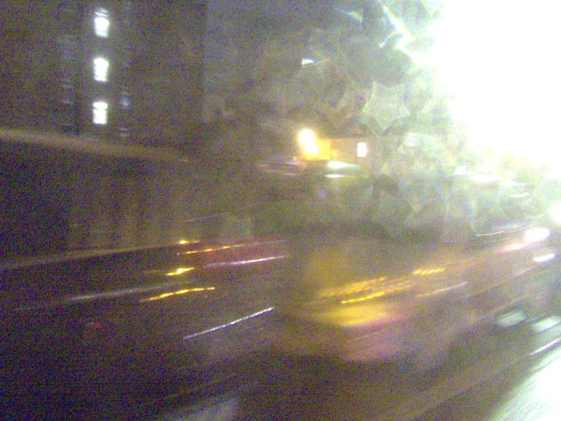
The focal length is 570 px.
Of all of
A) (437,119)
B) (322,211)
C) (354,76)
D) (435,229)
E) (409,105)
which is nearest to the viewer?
(435,229)

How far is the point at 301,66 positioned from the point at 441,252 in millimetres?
11103

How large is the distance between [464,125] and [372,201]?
2380 inches

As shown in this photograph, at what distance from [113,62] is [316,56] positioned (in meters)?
39.2

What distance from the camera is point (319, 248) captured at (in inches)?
196

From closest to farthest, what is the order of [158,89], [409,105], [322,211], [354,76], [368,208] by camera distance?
[322,211] → [368,208] → [354,76] → [158,89] → [409,105]

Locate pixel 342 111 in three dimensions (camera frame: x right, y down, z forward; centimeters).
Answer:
(146, -235, 1437)

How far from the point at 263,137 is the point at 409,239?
12171mm

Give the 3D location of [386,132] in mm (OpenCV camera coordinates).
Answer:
(11496, -8435, 66621)

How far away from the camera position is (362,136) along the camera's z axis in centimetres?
6899

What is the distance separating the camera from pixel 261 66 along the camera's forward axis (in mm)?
13217

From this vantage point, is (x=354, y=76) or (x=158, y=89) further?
(x=158, y=89)

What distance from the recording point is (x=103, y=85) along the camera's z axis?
159 ft

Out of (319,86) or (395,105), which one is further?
(395,105)

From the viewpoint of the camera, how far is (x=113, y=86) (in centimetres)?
4933

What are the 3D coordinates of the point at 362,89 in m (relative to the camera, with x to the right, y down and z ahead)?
(1.81, -2.67, 13.38)

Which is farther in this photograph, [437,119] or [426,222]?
[437,119]

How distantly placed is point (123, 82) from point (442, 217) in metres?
49.4

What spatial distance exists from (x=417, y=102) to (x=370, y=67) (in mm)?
55160

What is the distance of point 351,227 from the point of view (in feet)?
17.4

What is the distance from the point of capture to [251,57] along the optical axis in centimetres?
1333

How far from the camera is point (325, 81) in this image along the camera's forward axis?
13778 mm

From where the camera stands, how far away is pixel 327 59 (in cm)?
1467
